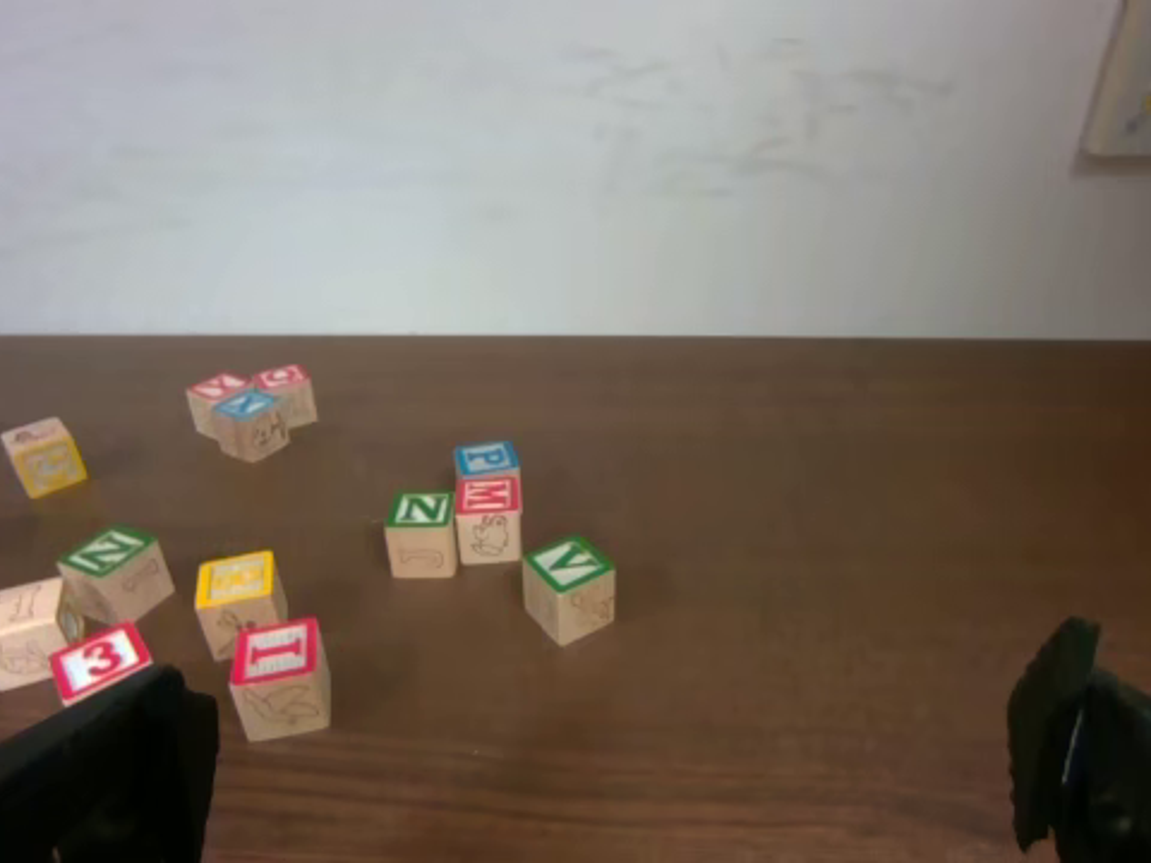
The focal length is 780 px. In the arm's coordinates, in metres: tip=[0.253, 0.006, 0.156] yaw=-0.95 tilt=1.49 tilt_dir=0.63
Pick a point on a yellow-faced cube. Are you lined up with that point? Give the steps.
Yellow-faced cube: pixel (240, 602)
Going straight down, the gripper lands: below the image
Gap right in the image ≈ -0.142 m
Gap up in the image ≈ 0.176 m
Image right, in the arm's axes = (cos(yaw), sin(yaw)) = (cos(-0.95), sin(-0.95)) = (0.582, -0.813)
Image up, in the arm's axes = (-sin(yaw), cos(yaw)) = (0.813, 0.582)
Move = gap right × image right + gap up × image up = -0.142 × (0.582, -0.813) + 0.176 × (0.813, 0.582) = (0.060, 0.218) m
Goal = tip + move = (0.253, 0.006) + (0.060, 0.218) = (0.313, 0.224) m
Distance to move = √(0.060² + 0.218²) = 0.226 m
Lined up (within 0.02 m)? 0.226 ≥ 0.02, so no
